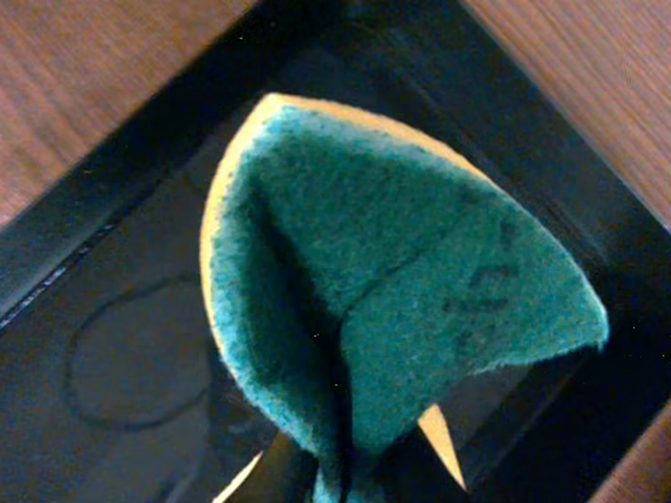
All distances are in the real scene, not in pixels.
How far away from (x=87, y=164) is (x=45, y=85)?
2.62 inches

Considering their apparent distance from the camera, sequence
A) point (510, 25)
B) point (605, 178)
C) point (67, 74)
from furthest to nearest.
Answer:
point (510, 25), point (67, 74), point (605, 178)

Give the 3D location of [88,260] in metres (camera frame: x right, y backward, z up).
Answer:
(-0.089, -0.167, -0.003)

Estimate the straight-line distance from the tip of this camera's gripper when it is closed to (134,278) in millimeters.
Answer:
110

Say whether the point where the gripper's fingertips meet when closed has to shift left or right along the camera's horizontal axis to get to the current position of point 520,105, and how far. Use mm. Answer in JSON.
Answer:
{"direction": "right", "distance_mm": 63}

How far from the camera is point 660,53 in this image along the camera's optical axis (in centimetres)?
20.5

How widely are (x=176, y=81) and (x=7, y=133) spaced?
0.267 ft

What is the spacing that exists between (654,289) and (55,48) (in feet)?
0.808

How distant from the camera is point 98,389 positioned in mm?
167

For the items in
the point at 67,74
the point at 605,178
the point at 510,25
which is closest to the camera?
the point at 605,178

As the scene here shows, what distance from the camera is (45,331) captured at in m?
0.165

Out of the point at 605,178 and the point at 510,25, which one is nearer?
the point at 605,178

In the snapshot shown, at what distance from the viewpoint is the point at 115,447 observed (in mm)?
167

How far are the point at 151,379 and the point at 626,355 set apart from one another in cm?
18.3

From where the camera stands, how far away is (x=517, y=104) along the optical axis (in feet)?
0.523

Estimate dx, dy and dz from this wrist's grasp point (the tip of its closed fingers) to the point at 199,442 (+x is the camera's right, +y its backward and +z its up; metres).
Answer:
(-0.054, -0.075, -0.037)

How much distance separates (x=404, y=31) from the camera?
0.579 feet

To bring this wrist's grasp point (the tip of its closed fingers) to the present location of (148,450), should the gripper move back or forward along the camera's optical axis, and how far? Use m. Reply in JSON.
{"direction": "forward", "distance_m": 0.073}

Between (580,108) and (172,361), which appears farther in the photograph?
(580,108)

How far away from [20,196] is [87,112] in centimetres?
3.9

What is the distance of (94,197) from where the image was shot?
0.149m

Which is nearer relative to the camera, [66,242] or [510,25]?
[66,242]

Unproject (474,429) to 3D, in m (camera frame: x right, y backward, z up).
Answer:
(0.057, -0.181, -0.072)

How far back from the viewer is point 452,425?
181mm

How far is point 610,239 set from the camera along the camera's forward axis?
0.170 metres

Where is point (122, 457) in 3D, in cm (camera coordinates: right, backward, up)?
(-7.7, -16.7, -7.5)

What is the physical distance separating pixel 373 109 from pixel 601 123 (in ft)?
0.350
